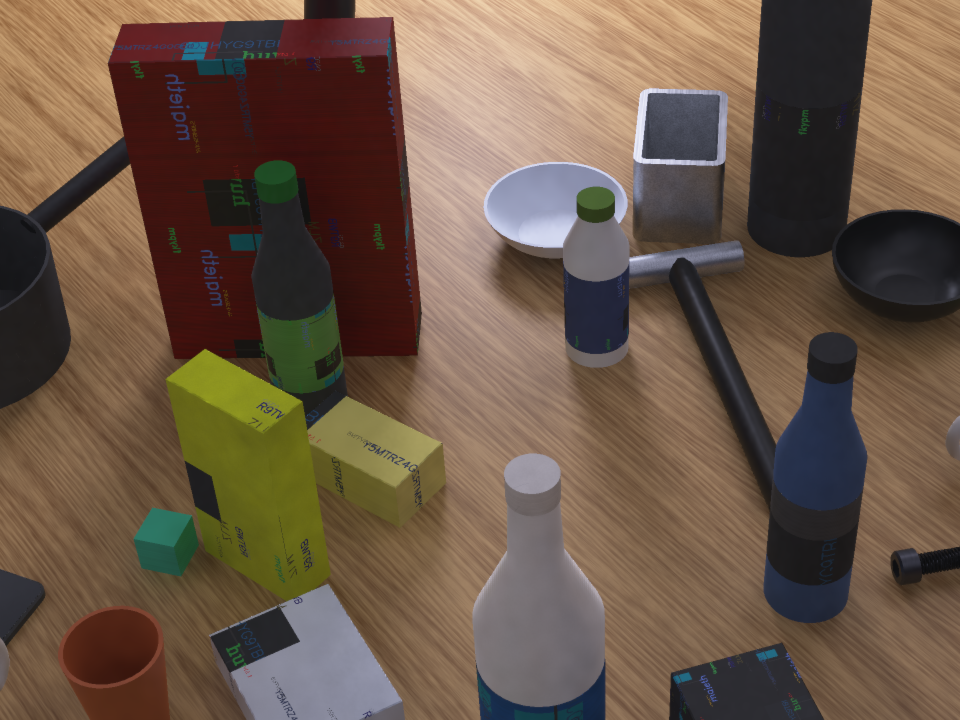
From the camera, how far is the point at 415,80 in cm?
176.0

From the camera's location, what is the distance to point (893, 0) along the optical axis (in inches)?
72.02

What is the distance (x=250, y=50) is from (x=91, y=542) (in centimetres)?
38.8

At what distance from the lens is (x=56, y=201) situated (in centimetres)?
146.5

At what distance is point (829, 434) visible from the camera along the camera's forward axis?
1.102 metres

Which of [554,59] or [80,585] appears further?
[554,59]

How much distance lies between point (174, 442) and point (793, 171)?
22.15 inches

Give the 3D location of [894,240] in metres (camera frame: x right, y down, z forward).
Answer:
(0.359, -0.104, 1.492)

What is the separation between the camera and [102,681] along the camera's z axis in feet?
3.812

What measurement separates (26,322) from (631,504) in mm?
509

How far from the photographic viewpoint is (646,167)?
4.879 feet

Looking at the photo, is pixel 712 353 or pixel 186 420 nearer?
pixel 186 420

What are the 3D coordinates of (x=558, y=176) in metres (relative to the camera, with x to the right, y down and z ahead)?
(0.072, -0.168, 1.579)

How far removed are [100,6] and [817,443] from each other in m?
1.116

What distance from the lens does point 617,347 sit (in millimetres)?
1411

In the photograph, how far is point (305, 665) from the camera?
116.2 cm

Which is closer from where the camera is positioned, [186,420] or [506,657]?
[506,657]
